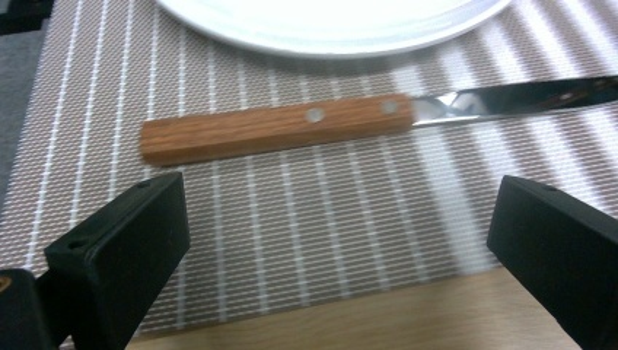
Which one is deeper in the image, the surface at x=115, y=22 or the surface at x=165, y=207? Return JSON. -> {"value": "surface at x=115, y=22"}
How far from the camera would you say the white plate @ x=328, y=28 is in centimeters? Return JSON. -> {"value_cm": 13.6}
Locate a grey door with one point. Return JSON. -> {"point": null}
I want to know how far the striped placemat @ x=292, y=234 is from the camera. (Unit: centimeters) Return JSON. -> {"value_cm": 10.8}
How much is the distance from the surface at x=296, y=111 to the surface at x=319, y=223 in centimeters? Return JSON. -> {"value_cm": 4.1}
